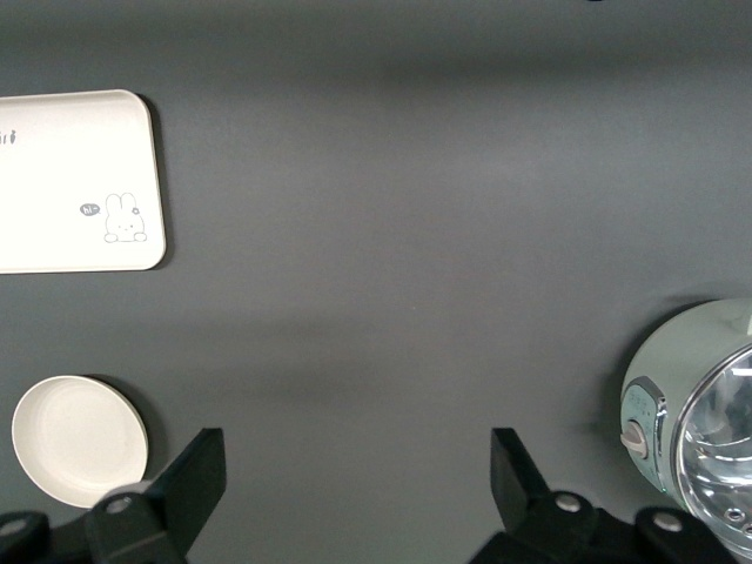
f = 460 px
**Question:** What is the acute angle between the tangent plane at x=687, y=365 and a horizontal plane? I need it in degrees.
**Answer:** 87°

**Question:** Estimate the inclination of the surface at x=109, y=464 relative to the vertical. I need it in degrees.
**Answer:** 90°

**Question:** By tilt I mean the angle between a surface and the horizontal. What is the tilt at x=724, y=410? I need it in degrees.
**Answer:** 1°

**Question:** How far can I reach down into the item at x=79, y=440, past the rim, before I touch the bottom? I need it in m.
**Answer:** 0.016 m

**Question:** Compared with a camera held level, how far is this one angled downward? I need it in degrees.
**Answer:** 78°

